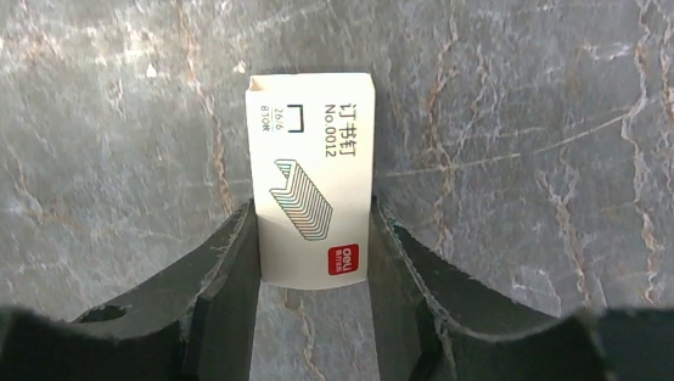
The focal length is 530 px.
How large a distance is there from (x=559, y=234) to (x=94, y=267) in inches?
5.56

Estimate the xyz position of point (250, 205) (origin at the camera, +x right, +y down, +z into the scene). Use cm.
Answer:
(-2.3, 0.4, 13.9)

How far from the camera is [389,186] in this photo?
0.496 ft

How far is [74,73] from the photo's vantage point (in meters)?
0.139

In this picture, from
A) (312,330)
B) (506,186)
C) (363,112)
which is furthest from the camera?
(312,330)

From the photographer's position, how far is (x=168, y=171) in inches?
5.91

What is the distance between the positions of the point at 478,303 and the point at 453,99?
7.4 centimetres

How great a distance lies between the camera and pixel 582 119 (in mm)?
142

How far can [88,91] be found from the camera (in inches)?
5.55

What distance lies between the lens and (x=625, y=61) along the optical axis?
136mm

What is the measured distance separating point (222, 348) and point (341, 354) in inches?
3.88

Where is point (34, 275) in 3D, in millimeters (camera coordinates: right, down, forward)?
(-96, 27, 165)

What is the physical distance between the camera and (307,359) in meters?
0.177

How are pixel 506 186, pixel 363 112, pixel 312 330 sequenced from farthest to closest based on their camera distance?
1. pixel 312 330
2. pixel 506 186
3. pixel 363 112

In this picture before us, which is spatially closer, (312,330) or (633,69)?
(633,69)

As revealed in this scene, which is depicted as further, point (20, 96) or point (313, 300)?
point (313, 300)

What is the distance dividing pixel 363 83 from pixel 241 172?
46 millimetres

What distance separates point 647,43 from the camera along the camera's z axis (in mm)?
134

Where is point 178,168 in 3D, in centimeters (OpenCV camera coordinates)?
(-4.6, -0.6, 15.0)

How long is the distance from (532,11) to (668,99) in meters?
0.045

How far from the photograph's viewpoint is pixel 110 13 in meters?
0.132

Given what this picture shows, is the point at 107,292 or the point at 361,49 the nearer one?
the point at 361,49
